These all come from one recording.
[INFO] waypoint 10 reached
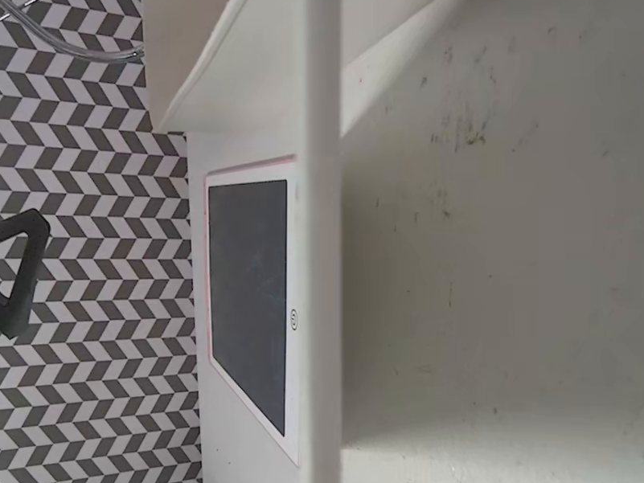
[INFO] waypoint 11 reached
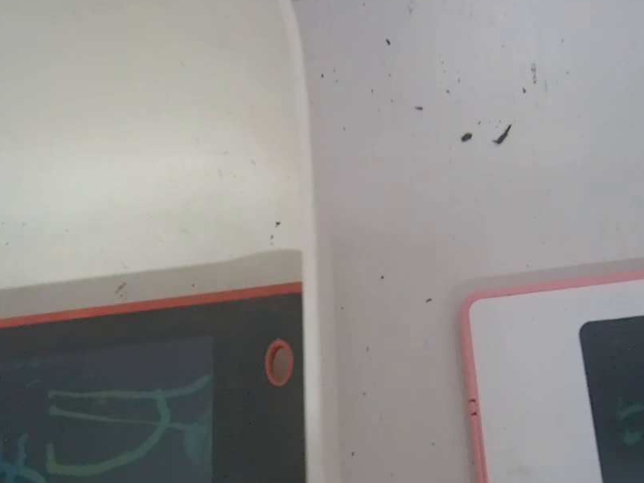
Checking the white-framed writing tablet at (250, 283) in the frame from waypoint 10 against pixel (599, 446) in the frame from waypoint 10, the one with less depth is pixel (599, 446) in the frame from waypoint 10.
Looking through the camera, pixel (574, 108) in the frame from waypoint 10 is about 16.3 cm away.
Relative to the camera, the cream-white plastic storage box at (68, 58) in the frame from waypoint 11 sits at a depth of 13.2 cm.
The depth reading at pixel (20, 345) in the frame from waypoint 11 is 13.0 cm.
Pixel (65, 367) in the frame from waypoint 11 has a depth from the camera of 12.6 cm.
